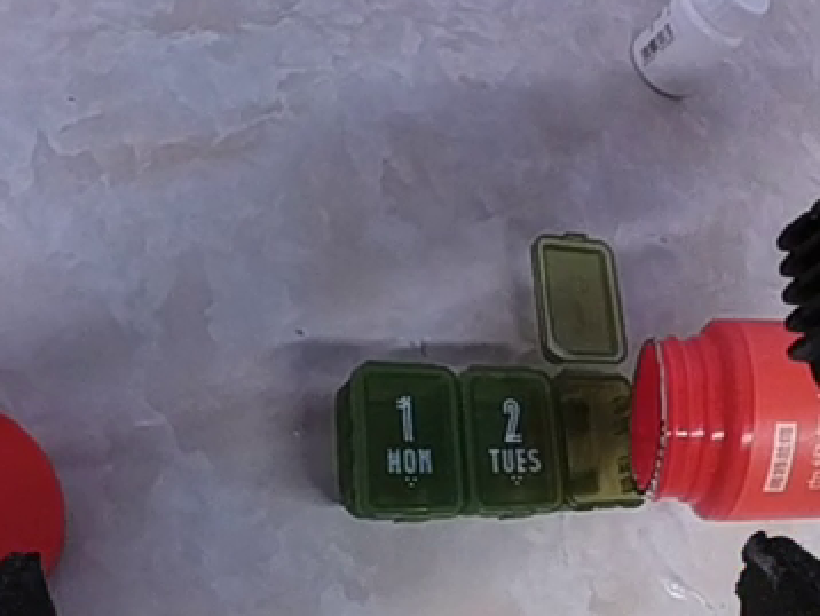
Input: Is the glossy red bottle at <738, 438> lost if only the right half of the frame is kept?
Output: no
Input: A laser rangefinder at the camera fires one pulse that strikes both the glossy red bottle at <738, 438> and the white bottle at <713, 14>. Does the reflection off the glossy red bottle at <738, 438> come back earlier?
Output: yes
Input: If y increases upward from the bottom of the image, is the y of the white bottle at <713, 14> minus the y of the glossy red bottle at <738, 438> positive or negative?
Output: positive
